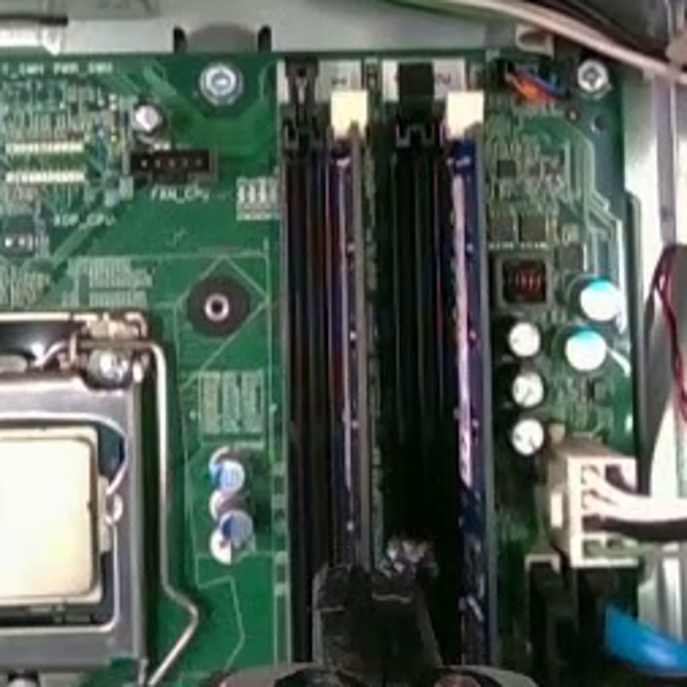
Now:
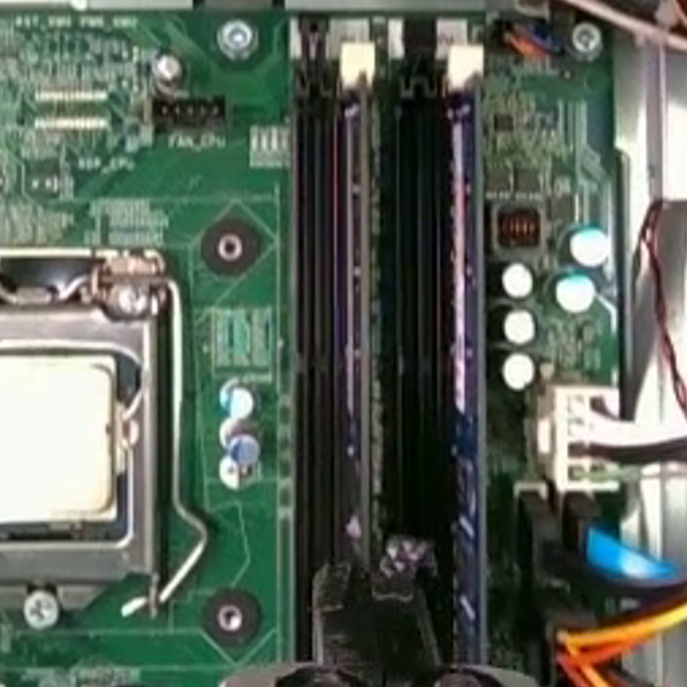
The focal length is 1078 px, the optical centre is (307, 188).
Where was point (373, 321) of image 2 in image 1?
[371, 383]
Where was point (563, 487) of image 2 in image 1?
[578, 563]
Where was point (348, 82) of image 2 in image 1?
[340, 132]
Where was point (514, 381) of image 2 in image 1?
[523, 446]
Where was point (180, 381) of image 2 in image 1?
[166, 451]
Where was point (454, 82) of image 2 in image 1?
[453, 131]
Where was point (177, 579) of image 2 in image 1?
[167, 663]
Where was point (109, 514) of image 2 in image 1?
[94, 596]
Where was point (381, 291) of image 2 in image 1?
[379, 351]
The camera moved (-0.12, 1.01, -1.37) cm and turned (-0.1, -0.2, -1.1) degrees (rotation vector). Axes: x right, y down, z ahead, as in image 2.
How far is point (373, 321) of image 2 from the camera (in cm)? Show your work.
Match in image 1: (371, 383)
Lens distortion: small
Corrected for the turn = (371, 383) rotated by (0.1, 0.2, 1.1) degrees = (371, 382)
Disparity in y = 382 - 321 = 61 px
Pixels from centre = 382 - 188 = 194 px
Depth = (focal length * move down - pixels from centre * move ahead) / disparity = (1078 * 1.01 - 194 * (-1.37)) / 61 = (1088.78 - (-265.78)) / 61 = 1354.56 / 61 = 22.2 cm
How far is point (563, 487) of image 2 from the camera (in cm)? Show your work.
Match in image 1: (578, 563)
Lens distortion: small
Corrected for the turn = (578, 563) rotated by (0.1, 0.2, 1.1) degrees = (575, 566)
Disparity in y = 566 - 487 = 79 px
Pixels from centre = 566 - 188 = 378 px
Depth = (focal length * move down - pixels from centre * move ahead) / disparity = (1078 * 1.01 - 378 * (-1.37)) / 79 = (1088.78 - (-517.86)) / 79 = 1606.64 / 79 = 20.3 cm
